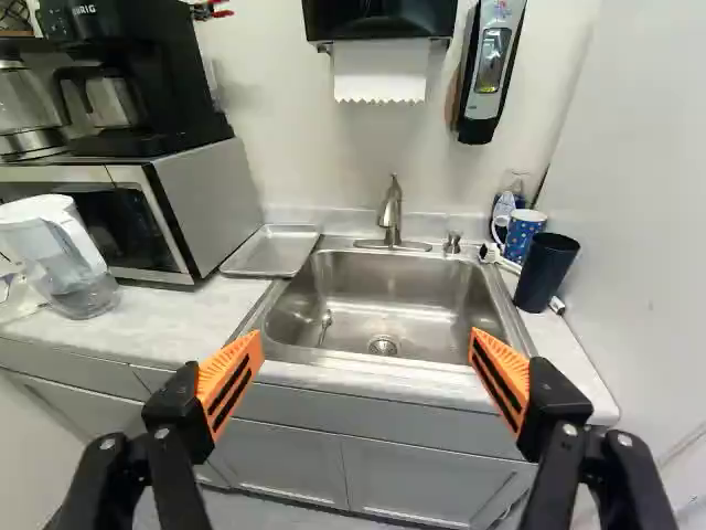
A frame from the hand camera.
For an arm entering from the right edge of the camera's view, which of the faucet or the mug is first in line?
The mug.
To carry something from the dark cup over to the faucet, which direction in the camera image does the arm travel, right or left?
Left.
If the robot kept only the right half of the image, would the microwave @ x=166, y=218 still be visible?
No.
